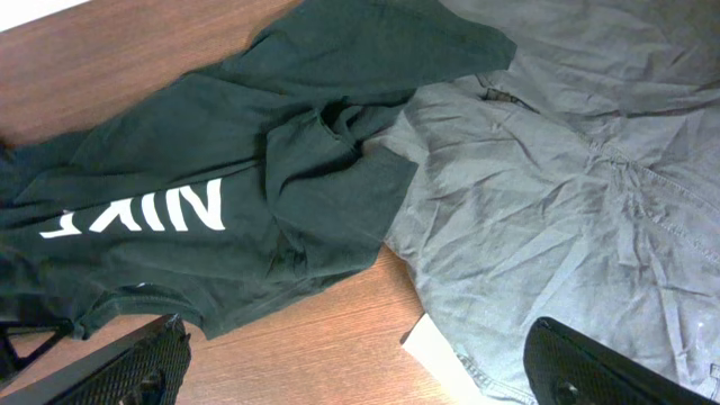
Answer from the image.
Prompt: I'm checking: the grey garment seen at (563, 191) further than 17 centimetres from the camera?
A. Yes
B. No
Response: A

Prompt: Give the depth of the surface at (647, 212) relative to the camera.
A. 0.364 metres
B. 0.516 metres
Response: A

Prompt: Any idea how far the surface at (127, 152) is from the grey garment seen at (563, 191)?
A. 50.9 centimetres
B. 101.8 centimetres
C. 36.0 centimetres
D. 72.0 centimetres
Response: A

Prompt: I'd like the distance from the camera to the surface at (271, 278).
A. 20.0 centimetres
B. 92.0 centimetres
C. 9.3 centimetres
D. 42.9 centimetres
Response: D

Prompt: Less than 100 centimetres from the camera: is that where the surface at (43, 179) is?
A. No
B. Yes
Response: B

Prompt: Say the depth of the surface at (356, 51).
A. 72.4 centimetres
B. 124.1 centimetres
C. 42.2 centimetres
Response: C

